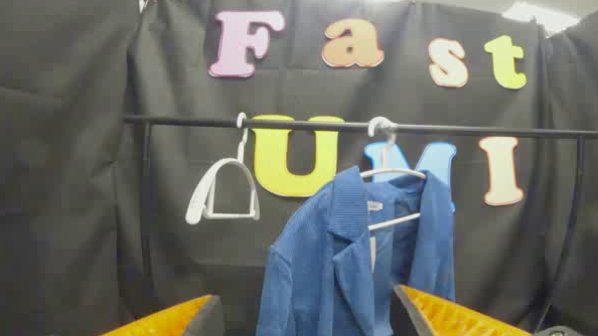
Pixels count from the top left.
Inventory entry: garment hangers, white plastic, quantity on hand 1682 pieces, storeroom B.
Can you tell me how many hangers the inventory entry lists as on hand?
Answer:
1682 pieces
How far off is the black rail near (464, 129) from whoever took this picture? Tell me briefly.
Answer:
Around 53.7 cm.
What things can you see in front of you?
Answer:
Blue jacket, white hangers, black rail, colorful letters, dark backdrop, orange gripper fingers
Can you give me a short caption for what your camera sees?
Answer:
A blue jacket and an empty white hanger hang from a black rail in front of a dark backdrop with colorful letters.
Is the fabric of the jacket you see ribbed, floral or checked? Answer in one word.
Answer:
Ribbed
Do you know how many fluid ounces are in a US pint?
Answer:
There are 16 US fluid ounces in a US pint.
